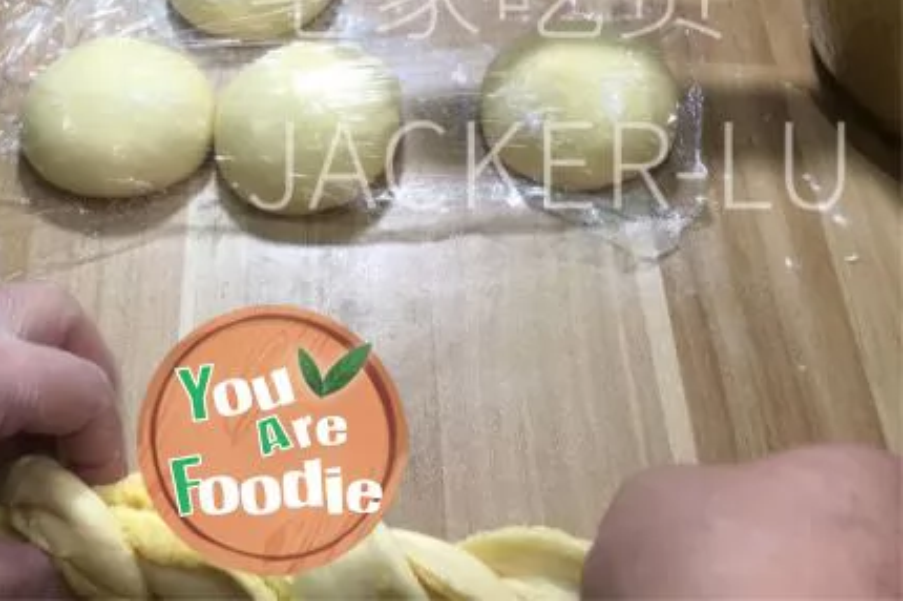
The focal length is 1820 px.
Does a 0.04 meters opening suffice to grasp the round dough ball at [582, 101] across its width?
no

